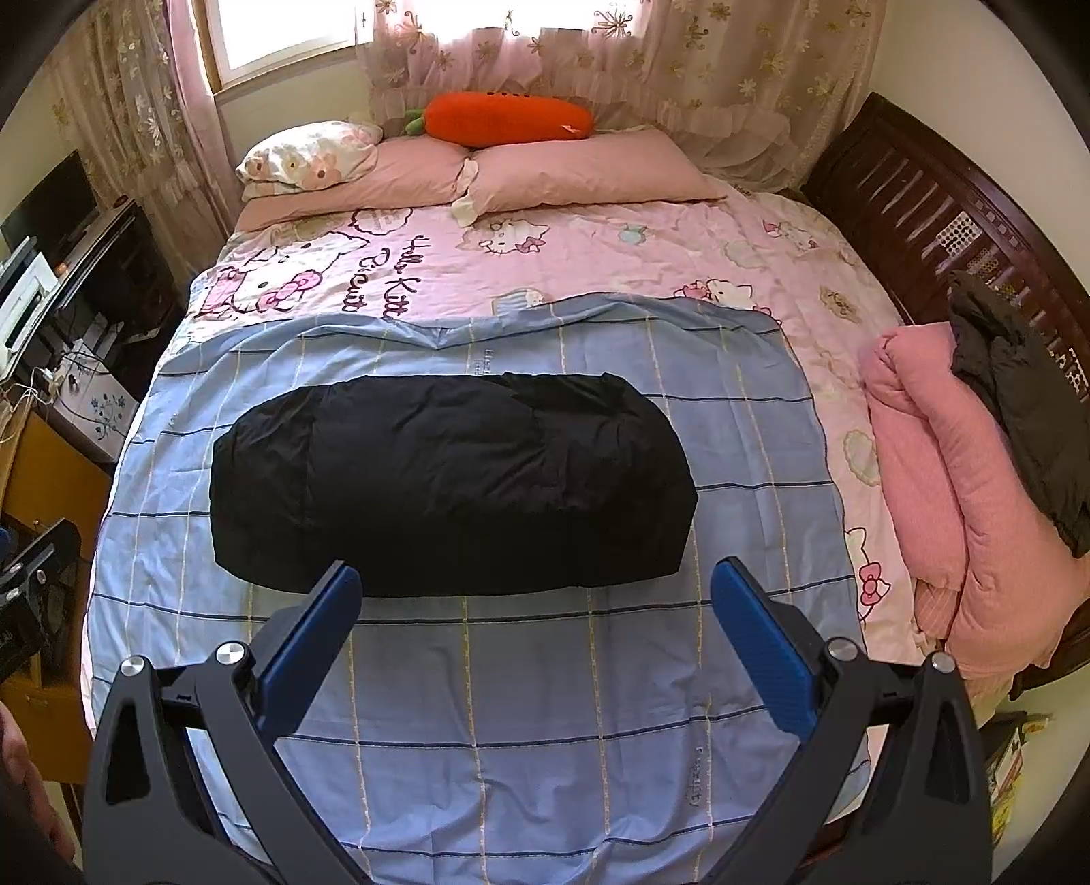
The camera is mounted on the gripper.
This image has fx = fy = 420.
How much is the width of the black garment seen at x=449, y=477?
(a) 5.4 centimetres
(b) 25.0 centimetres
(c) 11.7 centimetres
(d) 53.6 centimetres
b

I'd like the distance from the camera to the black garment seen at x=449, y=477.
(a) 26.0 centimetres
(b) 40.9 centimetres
b

